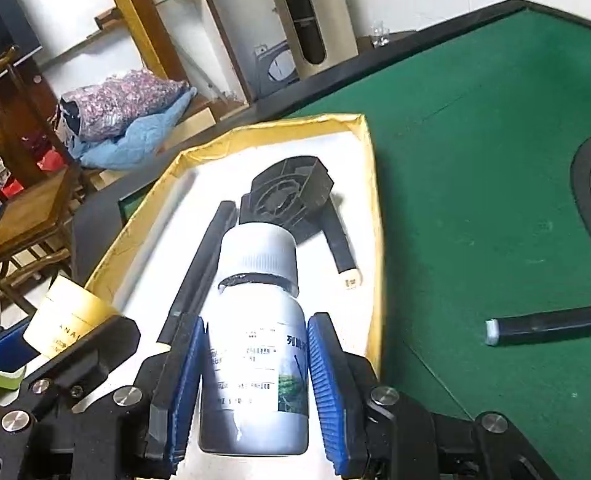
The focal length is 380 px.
Distance from the point at column 487, row 157 to the white bottle near column 256, row 355? Roughly is fine. Reply in plain English.
Going straight from the white bottle near column 256, row 355 to the point at column 487, row 157 covers 252 mm.
